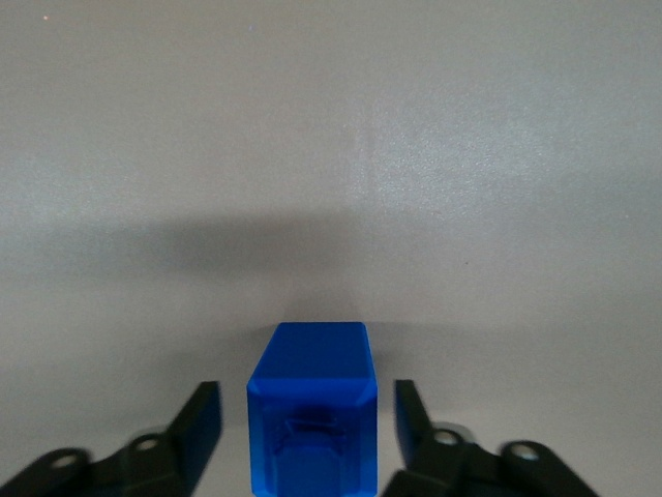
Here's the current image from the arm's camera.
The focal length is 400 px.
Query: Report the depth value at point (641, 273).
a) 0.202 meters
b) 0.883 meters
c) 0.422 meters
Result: a
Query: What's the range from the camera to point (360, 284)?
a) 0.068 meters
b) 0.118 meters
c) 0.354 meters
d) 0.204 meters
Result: d
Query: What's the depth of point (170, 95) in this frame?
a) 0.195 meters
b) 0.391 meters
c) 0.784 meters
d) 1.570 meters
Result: a
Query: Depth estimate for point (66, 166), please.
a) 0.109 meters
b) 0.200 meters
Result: b
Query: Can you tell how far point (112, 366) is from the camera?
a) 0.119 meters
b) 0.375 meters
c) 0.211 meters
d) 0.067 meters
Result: c
